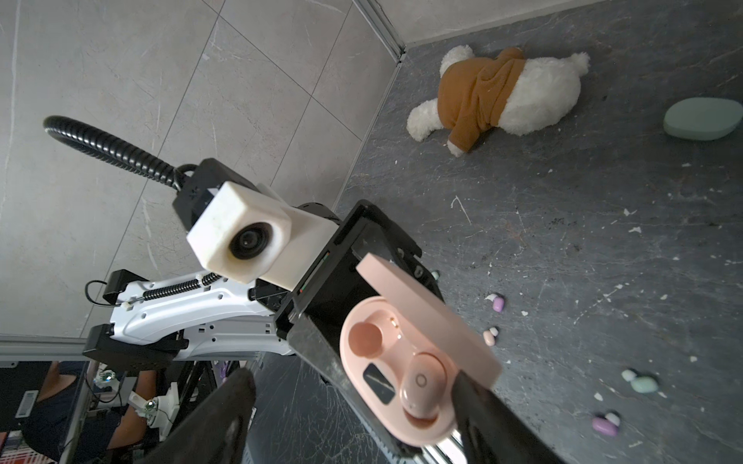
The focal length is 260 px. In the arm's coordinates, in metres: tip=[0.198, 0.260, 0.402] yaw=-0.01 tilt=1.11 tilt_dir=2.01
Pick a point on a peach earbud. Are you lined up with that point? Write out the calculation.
Peach earbud: pixel (424, 379)
Where the gripper would land if lowered vertically: (383, 379)
Gap right in the picture ≈ 0.018 m
Gap up in the picture ≈ 0.000 m
Picture right, in the arm's axes = (cos(yaw), sin(yaw)) = (cos(-0.01), sin(-0.01)) = (1.000, -0.010)
Picture up, in the arm's axes = (-sin(yaw), cos(yaw)) = (0.010, 1.000)
Move = gap right × picture right + gap up × picture up = 0.018 × (1.000, -0.010) + 0.000 × (0.010, 1.000) = (0.018, 0.000) m
New position = tip + move = (0.198, 0.260) + (0.018, 0.000) = (0.216, 0.260) m
Length of the move = √(0.018² + 0.000²) = 0.018 m
Lined up (within 0.02 m)? 0.018 < 0.02, so yes
